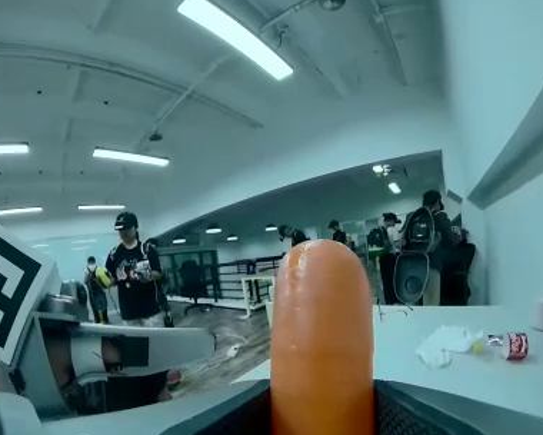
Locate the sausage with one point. <320, 415>
